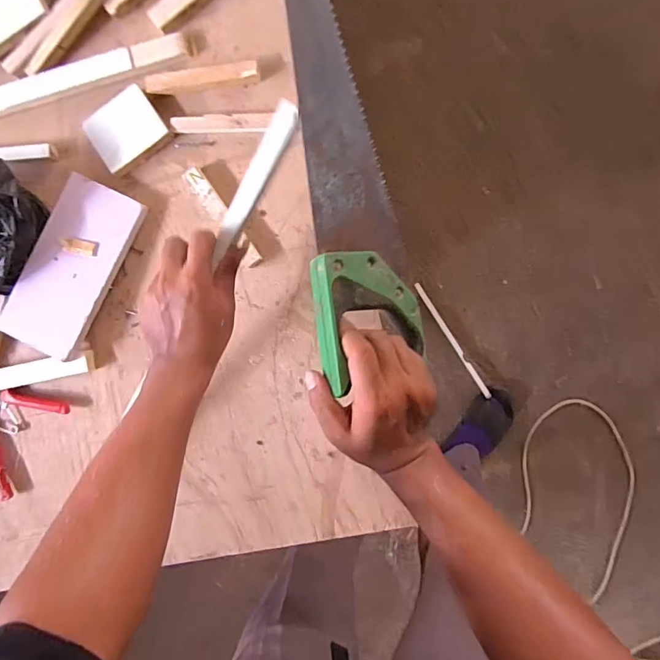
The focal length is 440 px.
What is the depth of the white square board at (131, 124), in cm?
56.2
